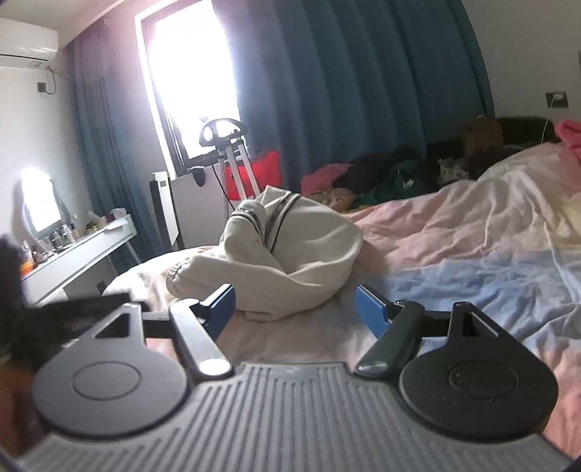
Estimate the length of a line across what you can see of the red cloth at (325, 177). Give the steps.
Real span ~ 32.3 cm
Edge pixels: (301, 190), (350, 165)
Span in the image = sqrt((350 - 301)**2 + (190 - 165)**2) = 55 px
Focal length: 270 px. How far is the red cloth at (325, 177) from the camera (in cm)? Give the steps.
Distance = focal length * real span / span in the image = 270 * 32.3 / 55 = 158.6 cm
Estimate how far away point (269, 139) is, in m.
1.623
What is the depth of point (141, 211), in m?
1.799
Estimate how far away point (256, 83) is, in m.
1.525
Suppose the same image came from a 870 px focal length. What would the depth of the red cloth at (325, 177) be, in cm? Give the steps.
Distance = focal length * real span / span in the image = 870 * 32.3 / 55 = 510.9 cm
